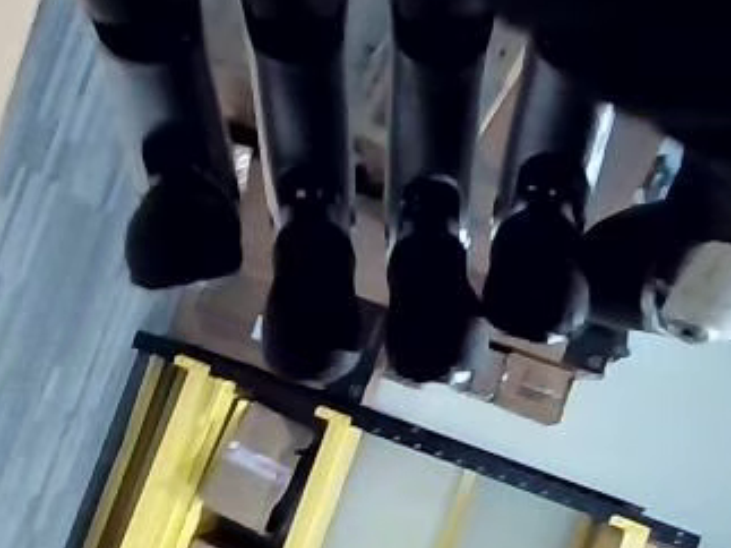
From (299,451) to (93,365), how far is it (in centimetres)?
45.5

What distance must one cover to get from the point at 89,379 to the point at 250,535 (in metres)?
0.53

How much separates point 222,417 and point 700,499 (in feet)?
4.18

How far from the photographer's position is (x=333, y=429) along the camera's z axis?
1.46m

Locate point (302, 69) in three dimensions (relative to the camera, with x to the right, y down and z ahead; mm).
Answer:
(-11, -34, 127)

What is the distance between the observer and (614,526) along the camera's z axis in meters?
1.51

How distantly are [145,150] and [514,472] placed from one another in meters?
1.47

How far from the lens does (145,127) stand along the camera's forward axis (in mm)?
141

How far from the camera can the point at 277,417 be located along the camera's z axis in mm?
1464

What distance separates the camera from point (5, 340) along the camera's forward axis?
1120 millimetres

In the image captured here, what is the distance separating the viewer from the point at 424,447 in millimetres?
1485

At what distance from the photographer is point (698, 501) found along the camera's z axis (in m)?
1.80

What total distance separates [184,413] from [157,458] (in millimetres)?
110

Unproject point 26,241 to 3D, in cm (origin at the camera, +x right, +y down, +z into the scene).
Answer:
(-52.1, -4.6, 110.6)

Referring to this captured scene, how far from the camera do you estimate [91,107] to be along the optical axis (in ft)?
3.86

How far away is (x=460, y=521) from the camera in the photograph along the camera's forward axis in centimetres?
176.8

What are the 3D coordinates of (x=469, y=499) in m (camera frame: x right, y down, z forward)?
(0.277, 0.591, 1.774)
